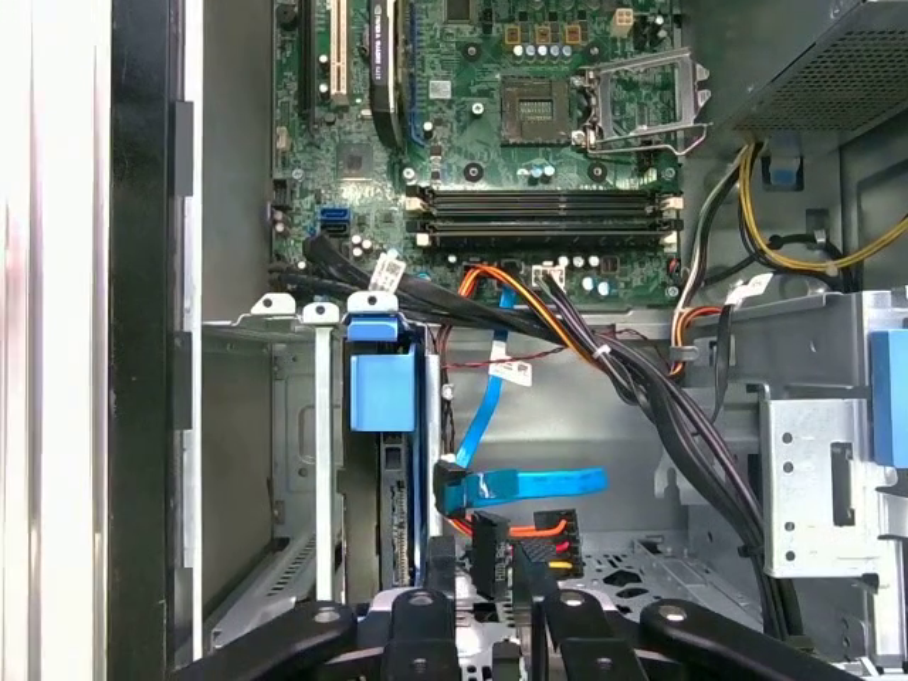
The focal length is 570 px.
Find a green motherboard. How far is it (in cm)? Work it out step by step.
Pixel: (458, 169)
Endpoints: (274, 154), (674, 154)
Size in pixels = 674 - 274 = 400 px
Actual size: about 24.1 cm
Depth = focal length * actual size / size in pixels = 570 * 24.1 / 400 = 34.3 cm
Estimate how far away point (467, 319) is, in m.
0.28
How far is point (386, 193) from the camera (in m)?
0.34
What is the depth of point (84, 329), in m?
0.35
